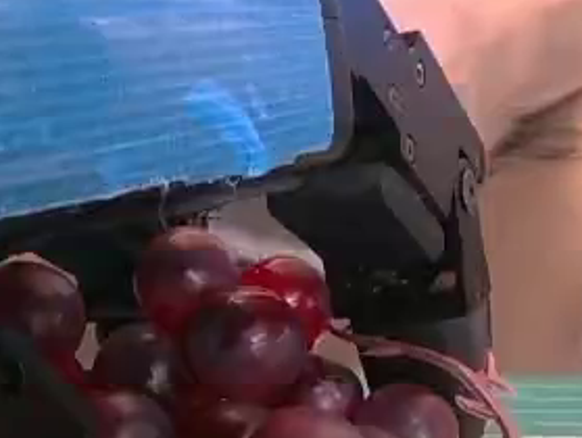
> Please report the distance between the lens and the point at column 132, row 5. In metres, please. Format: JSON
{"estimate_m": 0.07}
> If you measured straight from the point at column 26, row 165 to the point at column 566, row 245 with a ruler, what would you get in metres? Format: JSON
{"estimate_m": 2.01}
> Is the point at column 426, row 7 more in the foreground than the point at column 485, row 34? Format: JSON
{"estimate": true}
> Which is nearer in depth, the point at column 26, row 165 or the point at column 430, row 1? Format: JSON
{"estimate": "point at column 26, row 165"}
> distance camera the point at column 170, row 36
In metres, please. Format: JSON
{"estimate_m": 0.07}
